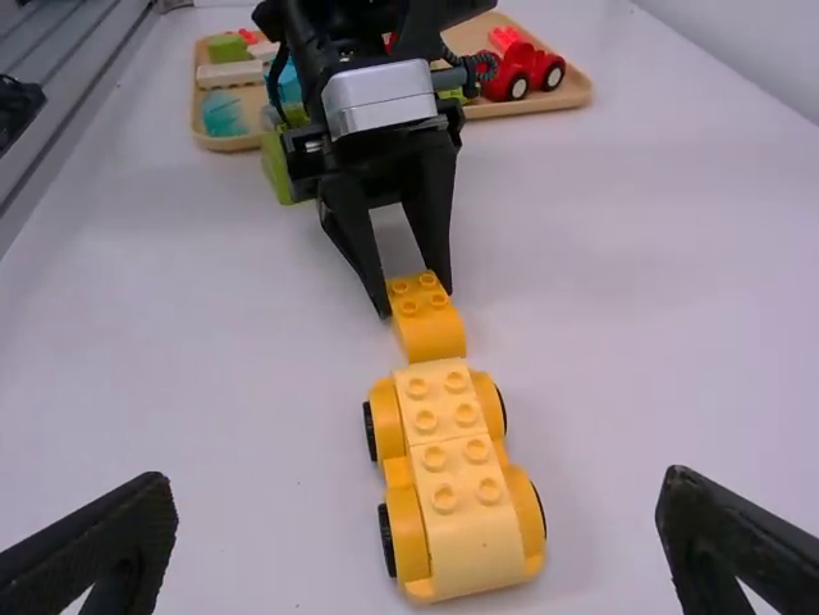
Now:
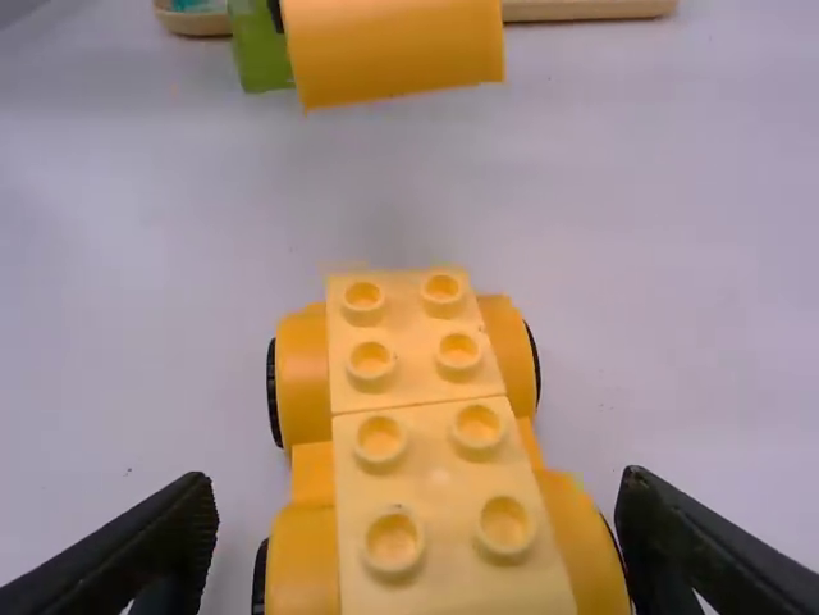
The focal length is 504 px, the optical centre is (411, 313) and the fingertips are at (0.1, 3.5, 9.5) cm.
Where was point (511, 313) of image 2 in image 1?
[489, 384]
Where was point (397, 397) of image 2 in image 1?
[439, 436]
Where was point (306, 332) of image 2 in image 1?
[385, 399]
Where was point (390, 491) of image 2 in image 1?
[441, 478]
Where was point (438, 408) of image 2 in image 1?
[458, 440]
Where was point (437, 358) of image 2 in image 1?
[455, 417]
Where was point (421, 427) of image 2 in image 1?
[451, 450]
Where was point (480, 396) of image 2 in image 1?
[476, 434]
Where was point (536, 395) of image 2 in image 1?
[504, 427]
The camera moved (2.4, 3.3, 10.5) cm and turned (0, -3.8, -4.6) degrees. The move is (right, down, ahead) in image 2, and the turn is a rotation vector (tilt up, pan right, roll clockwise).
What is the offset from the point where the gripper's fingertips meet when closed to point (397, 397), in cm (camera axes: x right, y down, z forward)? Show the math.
Same point in image 1: (439, 436)
Lens distortion: small
Corrected for the turn = (439, 436) rotated by (0, 3.8, 4.6) degrees = (463, 440)
Shift in x = 463 - 397 = 66 px
Pixels from centre = 463 - 411 = 52 px
Depth = (focal length × move right - pixels from centre × move ahead) / shift = (504 × 2.4 - 52 × 10.5) / 66 = (1209.6 - 546) / 66 = 663.6 / 66 = 10.1 cm
Right of the camera = (x - centre x) × depth / focal length = (397 - 411) × 10.1 / 504 = -0.3 cm
Down from the camera = (y - centre y) × depth / focal length = (397 - 313) × 10.1 / 504 = 1.7 cm
From the fingertips = (right, down, depth) - fingertips = (-0.3, 1.7, 10.1) - (0.1, 3.5, 9.5) = (-0.4, -1.8, 0.6) cm
Would closing now pinch that exact spot? maybe
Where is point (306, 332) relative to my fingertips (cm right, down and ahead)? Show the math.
Same point in image 1: (385, 399)
Lens distortion: small
Corrected for the turn = (385, 399) rotated by (0, 3.8, 4.6) degrees = (412, 398)
Shift in x = 412 - 306 = 106 px
Pixels from centre = 412 - 411 = 1 px
Depth = (focal length × move right - pixels from centre × move ahead) / shift = (504 × 2.4 - 1 × 10.5) / 106 = (1209.6 - 10.5) / 106 = 1199.1 / 106 = 11.3 cm
Right of the camera = (x - centre x) × depth / focal length = (306 - 411) × 11.3 / 504 = -2.4 cm
Down from the camera = (y - centre y) × depth / focal length = (332 - 313) × 11.3 / 504 = 0.4 cm
From the fingertips = (right, down, depth) - fingertips = (-2.4, 0.4, 11.3) - (0.1, 3.5, 9.5) = (-2.5, -3.1, 1.8) cm
Would closing now pinch that exact spot? no
